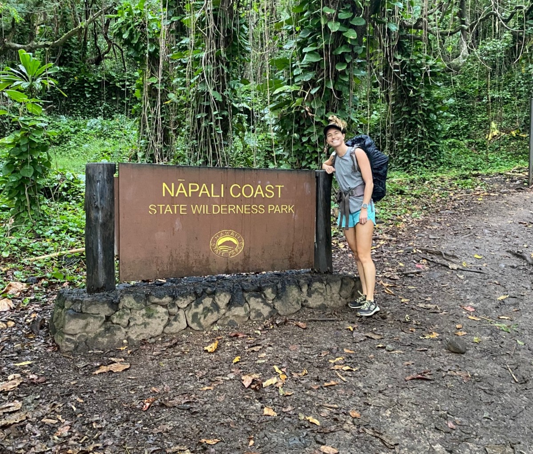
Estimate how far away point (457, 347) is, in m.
3.13
